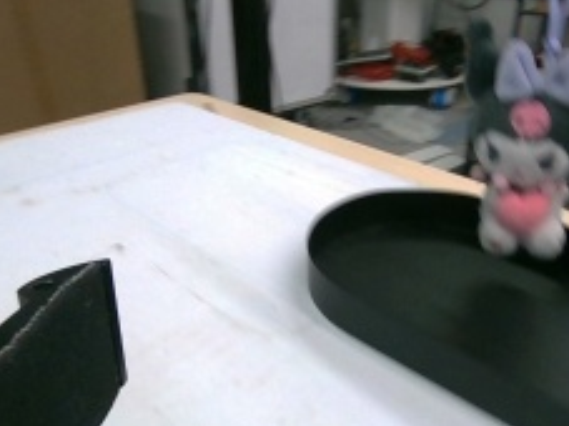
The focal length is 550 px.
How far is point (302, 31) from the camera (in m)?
2.493
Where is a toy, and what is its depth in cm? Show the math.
Location: (540, 106)
Opposite edges: (554, 257), (564, 52)
Size in pixels = √((564 − 554)² + (257 − 52)²) = 205 px
Physical size ≈ 11.3 cm
Depth = focal length × physical size / size in pixels = 550 × 11.3 / 205 = 30.3 cm
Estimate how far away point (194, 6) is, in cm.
137.0
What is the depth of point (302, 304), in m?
0.335
